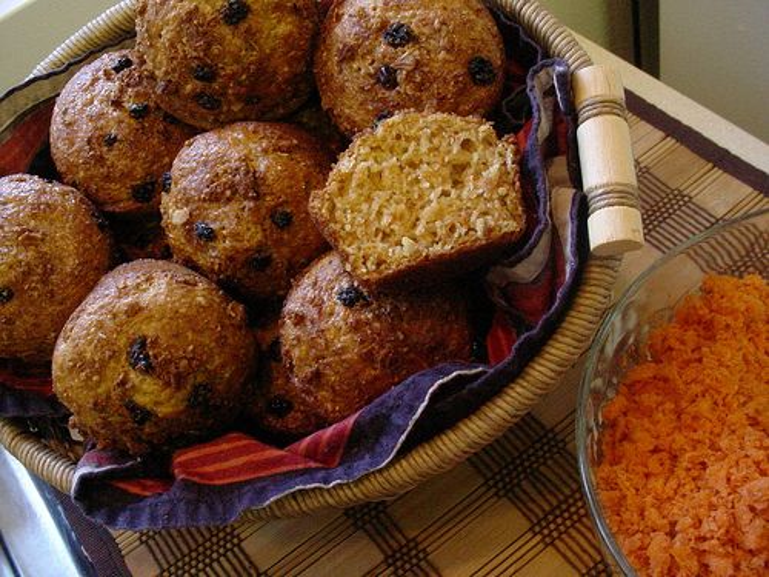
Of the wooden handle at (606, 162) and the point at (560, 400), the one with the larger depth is the point at (560, 400).
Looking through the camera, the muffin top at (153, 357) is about 387 millimeters away.
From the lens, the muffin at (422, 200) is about 381 millimeters away.
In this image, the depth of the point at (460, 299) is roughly 400 millimeters.
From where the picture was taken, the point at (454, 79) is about 401 millimeters away.
